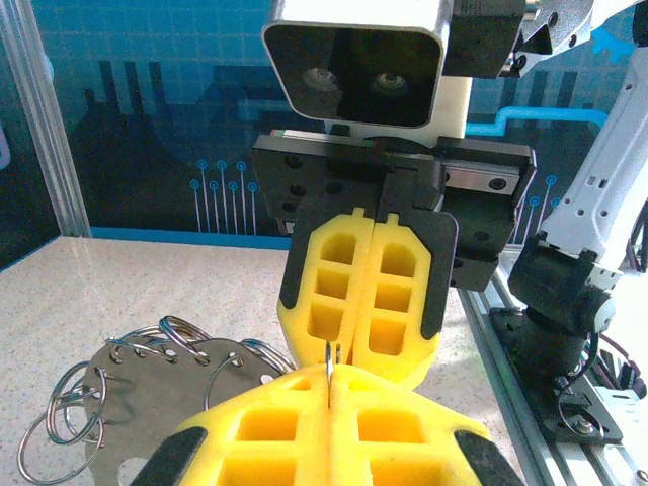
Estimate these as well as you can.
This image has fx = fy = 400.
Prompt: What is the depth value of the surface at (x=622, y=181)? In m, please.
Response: 0.339 meters.

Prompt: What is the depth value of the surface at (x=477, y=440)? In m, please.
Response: 0.060 meters.

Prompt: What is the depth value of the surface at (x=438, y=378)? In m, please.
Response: 0.426 meters.

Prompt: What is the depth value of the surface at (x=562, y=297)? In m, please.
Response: 0.363 meters.

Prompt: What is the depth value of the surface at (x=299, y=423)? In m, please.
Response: 0.068 meters.

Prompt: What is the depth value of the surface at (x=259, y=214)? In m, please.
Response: 0.742 meters.

